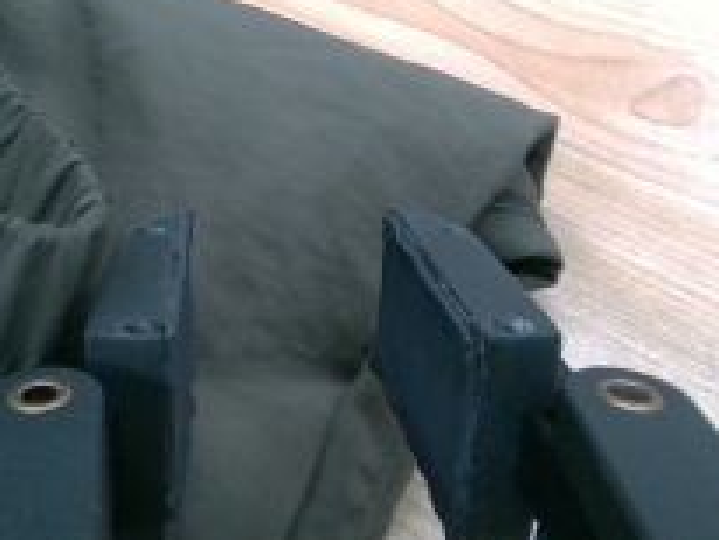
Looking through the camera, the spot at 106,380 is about 7.3 cm away.
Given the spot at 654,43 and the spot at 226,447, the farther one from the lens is the spot at 654,43.
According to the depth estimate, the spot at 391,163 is 15.5 cm from the camera.
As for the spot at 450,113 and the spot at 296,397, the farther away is the spot at 450,113.
